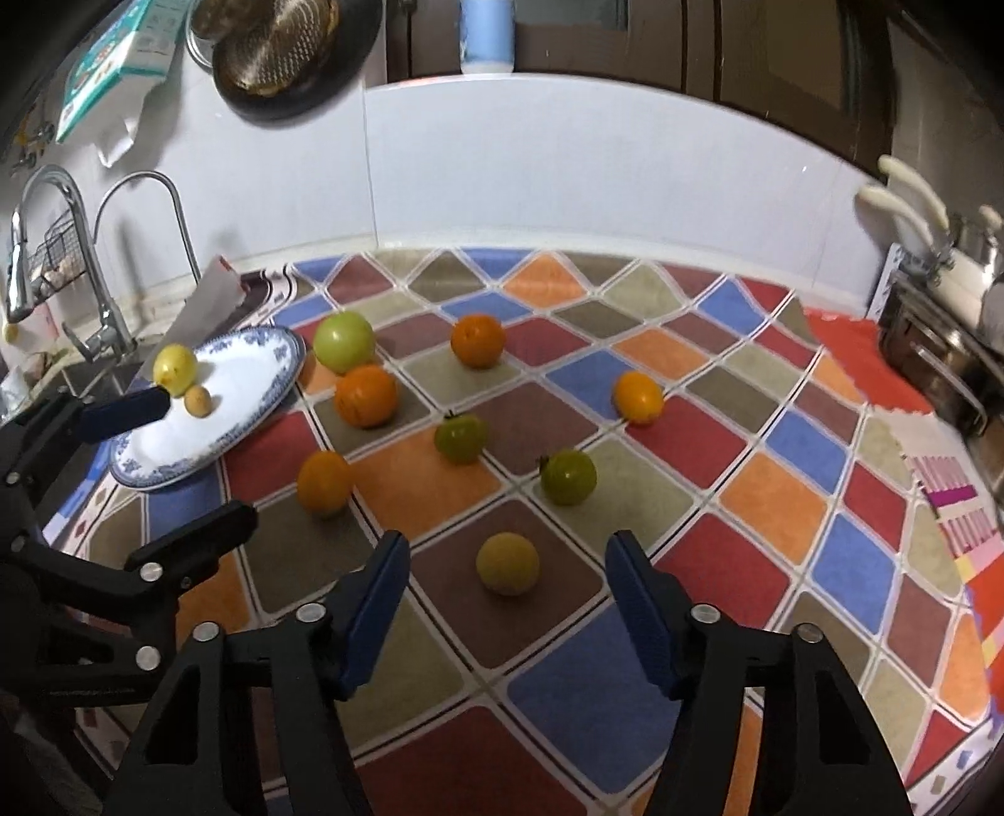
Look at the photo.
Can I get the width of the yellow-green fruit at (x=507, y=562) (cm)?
The yellow-green fruit at (x=507, y=562): about 2.7 cm.
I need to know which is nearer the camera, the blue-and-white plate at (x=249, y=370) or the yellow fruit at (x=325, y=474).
The yellow fruit is closer to the camera.
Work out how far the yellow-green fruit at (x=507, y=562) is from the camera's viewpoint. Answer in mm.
The camera is 156 mm from the yellow-green fruit at (x=507, y=562).
